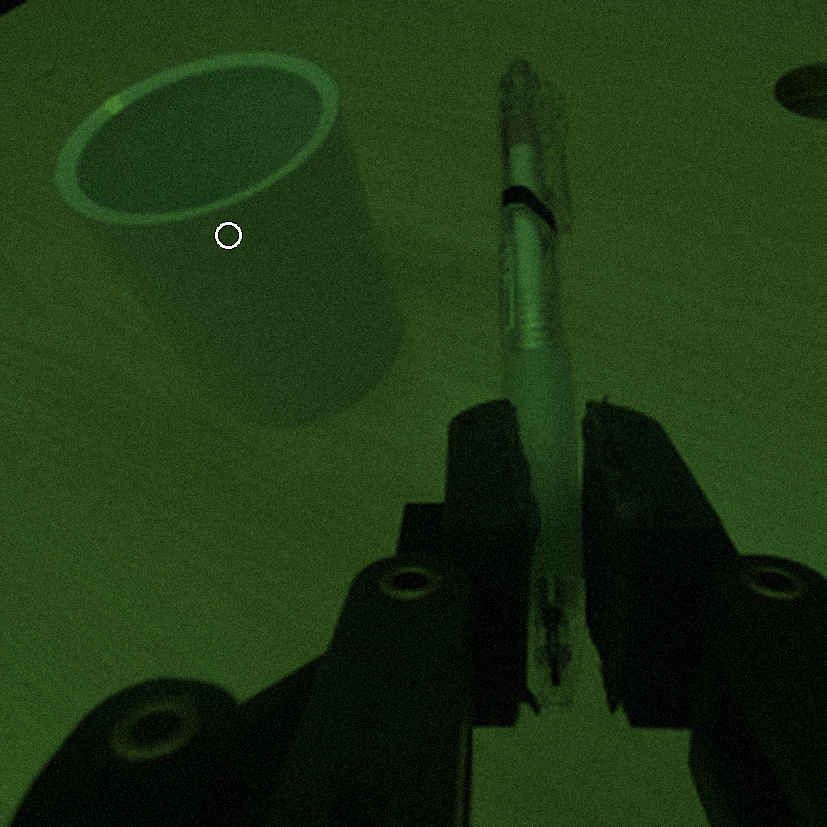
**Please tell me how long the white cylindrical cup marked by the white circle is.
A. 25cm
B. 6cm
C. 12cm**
C

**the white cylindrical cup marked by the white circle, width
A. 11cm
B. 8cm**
B

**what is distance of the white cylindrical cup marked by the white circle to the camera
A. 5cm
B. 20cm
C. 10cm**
B

